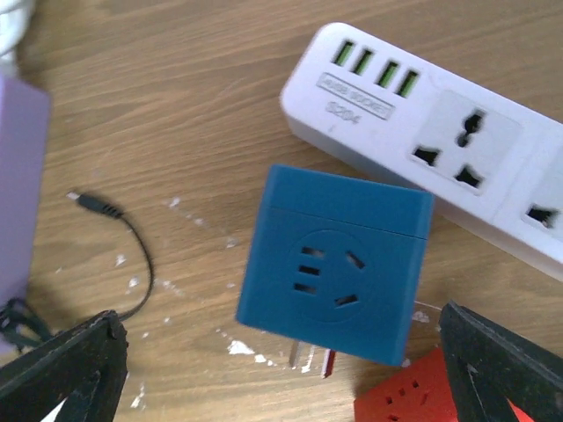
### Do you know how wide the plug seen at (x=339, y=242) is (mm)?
The estimated width of the plug seen at (x=339, y=242) is 56mm.

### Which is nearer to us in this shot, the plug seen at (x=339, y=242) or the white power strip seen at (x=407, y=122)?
Comparing how far the plug seen at (x=339, y=242) and the white power strip seen at (x=407, y=122) are from the camera, the nearer is the plug.

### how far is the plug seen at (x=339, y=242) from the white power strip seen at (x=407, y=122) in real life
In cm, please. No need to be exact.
The segment joining the white power strip seen at (x=407, y=122) and the plug seen at (x=339, y=242) has a length of 7cm.

